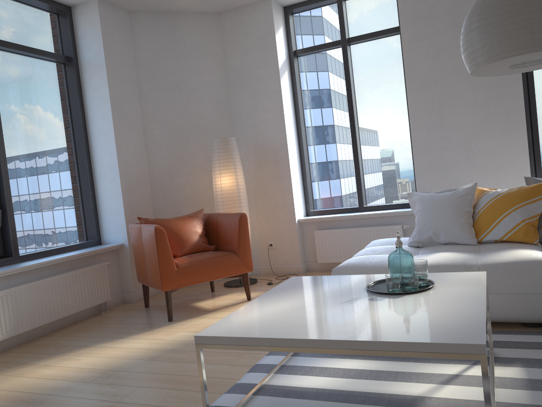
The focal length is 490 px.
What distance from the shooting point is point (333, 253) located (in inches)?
205

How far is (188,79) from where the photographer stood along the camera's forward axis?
5.36 m

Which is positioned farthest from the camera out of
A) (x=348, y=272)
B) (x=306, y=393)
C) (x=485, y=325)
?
(x=348, y=272)

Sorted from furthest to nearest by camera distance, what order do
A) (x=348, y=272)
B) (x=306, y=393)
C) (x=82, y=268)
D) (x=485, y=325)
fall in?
(x=82, y=268) → (x=348, y=272) → (x=306, y=393) → (x=485, y=325)

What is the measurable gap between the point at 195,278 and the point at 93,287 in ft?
3.47

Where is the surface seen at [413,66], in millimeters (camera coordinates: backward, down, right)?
(-4677, -1319, 1377)

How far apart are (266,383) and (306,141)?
3605 mm

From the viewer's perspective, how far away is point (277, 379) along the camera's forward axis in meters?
2.51

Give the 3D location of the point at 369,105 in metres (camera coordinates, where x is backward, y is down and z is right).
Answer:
(-5.34, -1.08, 1.08)

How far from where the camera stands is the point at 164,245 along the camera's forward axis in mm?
3910

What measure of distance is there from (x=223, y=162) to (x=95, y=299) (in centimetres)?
179

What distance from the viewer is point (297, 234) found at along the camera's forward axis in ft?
17.4

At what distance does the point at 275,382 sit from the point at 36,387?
1439mm

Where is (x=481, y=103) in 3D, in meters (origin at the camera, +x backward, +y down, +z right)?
(-4.46, -0.92, 1.94)

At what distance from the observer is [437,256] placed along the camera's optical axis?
3.15 meters

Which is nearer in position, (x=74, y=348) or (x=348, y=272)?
(x=348, y=272)

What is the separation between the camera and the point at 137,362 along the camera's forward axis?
3.05m

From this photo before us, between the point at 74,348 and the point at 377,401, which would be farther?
the point at 74,348

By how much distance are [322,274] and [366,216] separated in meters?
0.78

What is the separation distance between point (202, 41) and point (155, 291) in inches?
110

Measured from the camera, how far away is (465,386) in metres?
2.19

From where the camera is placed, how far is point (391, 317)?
191cm

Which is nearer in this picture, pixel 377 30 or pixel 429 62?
pixel 429 62
